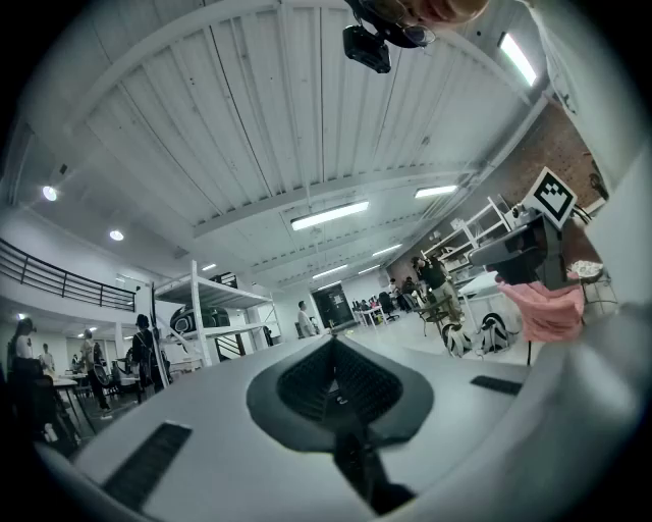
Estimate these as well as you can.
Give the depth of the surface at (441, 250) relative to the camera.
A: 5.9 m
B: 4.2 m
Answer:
B
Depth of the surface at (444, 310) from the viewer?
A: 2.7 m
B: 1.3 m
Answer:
A
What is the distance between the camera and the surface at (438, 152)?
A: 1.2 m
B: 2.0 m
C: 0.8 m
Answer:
B
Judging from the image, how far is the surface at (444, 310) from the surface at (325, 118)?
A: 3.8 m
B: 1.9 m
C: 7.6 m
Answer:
A
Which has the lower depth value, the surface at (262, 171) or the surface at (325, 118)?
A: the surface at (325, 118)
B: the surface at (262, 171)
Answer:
A
